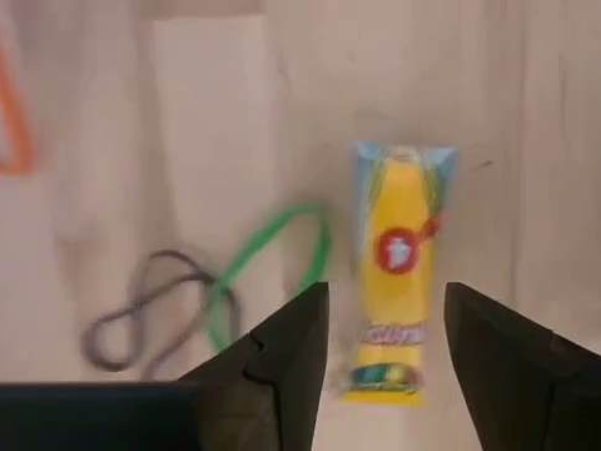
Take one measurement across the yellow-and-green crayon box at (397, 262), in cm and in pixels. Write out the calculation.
True span ≈ 8.6 cm
Opposite edges: (388, 402), (406, 146)
Span in pixels = √((406 − 388)² + (402 − 146)²) = 257 px
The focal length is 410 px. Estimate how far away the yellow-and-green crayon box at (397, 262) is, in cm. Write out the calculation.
Depth = focal length × true span / span in pixels = 410 × 8.6 / 257 = 13.7 cm
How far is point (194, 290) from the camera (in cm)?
16.3
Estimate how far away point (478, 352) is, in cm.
8.5
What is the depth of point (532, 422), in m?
0.067
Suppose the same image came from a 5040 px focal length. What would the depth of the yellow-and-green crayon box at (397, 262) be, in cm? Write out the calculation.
Depth = focal length × true span / span in pixels = 5040 × 8.6 / 257 = 168.7 cm
